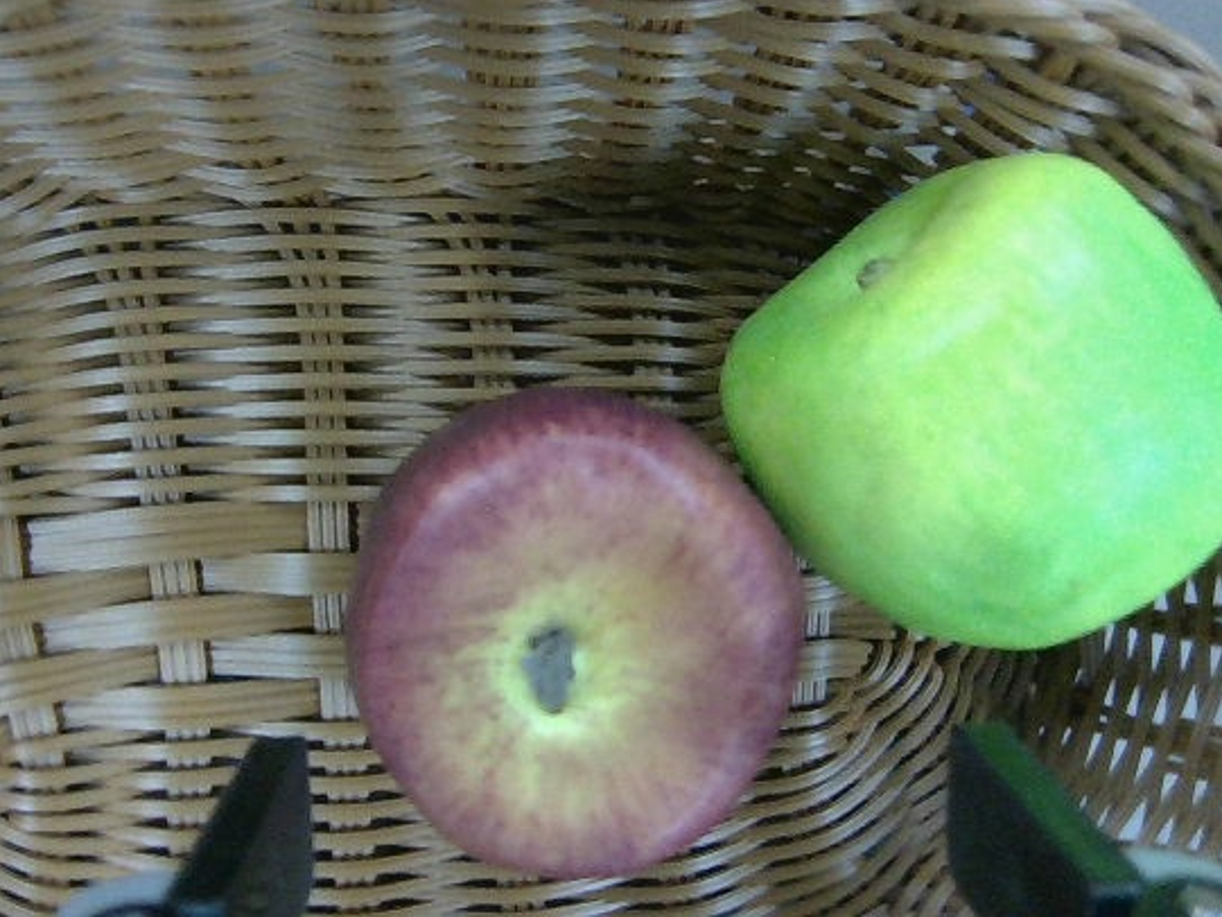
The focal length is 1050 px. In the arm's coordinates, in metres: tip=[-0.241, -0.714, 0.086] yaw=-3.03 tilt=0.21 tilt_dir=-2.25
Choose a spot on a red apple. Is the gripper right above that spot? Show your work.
Red apple: pixel (574, 629)
Where the gripper would land: (621, 753)
Error right in the picture ≈ -0.008 m
Error up in the picture ≈ 0.020 m
Picture right, in the arm's axes = (cos(yaw), sin(yaw)) = (cos(-3.03), sin(-3.03)) = (-0.994, -0.111)
Picture up, in the arm's axes = (-sin(yaw), cos(yaw)) = (0.111, -0.994)
Move = error right × picture right + error up × picture up = -0.008 × (-0.994, -0.111) + 0.020 × (0.111, -0.994) = (0.010, -0.019) m
New position = tip + move = (-0.241, -0.714) + (0.010, -0.019) = (-0.231, -0.733) m
Length of the move = √(0.010² + (-0.019)²) = 0.021 m
Lined up (within 0.02 m)? 0.021 ≥ 0.02, so no
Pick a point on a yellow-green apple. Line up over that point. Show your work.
Yellow-green apple: pixel (992, 400)
Where the gripper would land: (621, 753)
Error right in the picture ≈ 0.058 m
Error up in the picture ≈ 0.052 m
Picture right, in the arm's axes = (cos(yaw), sin(yaw)) = (cos(-3.03), sin(-3.03)) = (-0.994, -0.111)
Picture up, in the arm's axes = (-sin(yaw), cos(yaw)) = (0.111, -0.994)
Move = error right × picture right + error up × picture up = 0.058 × (-0.994, -0.111) + 0.052 × (0.111, -0.994) = (-0.052, -0.058) m
New position = tip + move = (-0.241, -0.714) + (-0.052, -0.058) = (-0.293, -0.772) m
Length of the move = √((-0.052)² + (-0.058)²) = 0.078 m
Lined up already (within 0.02 m)? 0.078 ≥ 0.02, so no
